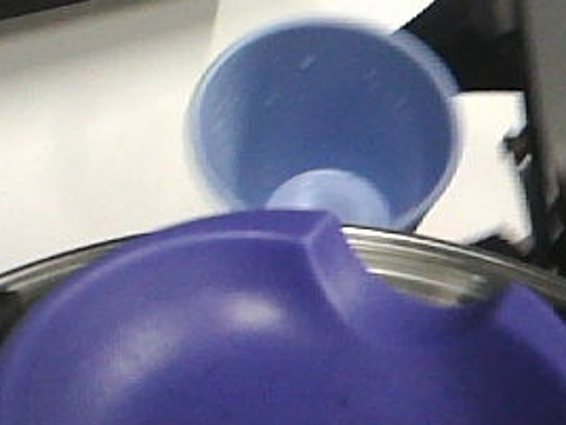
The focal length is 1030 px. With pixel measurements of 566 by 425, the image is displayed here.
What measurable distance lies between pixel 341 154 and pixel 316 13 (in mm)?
319

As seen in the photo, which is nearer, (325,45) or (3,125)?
(325,45)

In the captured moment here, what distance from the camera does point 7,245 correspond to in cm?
54.2

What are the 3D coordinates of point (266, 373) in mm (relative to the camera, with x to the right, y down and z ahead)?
(-1, 14, 93)

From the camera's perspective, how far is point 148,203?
599 mm

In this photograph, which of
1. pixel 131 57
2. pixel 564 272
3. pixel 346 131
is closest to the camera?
pixel 564 272

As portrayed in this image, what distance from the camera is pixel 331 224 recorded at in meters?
0.10

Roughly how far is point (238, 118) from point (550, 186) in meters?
0.10

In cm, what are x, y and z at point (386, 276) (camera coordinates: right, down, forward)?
(1.6, 1.0, 16.0)

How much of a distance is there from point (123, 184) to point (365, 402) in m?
0.50

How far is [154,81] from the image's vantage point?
1.894 feet

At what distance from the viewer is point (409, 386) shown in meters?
0.09

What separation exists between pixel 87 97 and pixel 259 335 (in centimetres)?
47.1

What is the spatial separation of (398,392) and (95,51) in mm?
476

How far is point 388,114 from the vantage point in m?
0.34

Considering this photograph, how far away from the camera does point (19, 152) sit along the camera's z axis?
531mm

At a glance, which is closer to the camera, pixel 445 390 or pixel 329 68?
pixel 445 390

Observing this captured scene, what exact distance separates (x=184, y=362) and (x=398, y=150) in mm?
249

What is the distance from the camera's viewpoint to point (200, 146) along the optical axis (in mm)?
327

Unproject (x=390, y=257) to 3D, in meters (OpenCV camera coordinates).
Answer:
(0.016, 0.007, 0.160)

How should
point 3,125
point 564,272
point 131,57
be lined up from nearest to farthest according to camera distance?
point 564,272
point 3,125
point 131,57

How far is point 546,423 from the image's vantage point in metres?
0.09

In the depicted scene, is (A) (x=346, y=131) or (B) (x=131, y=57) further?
(B) (x=131, y=57)
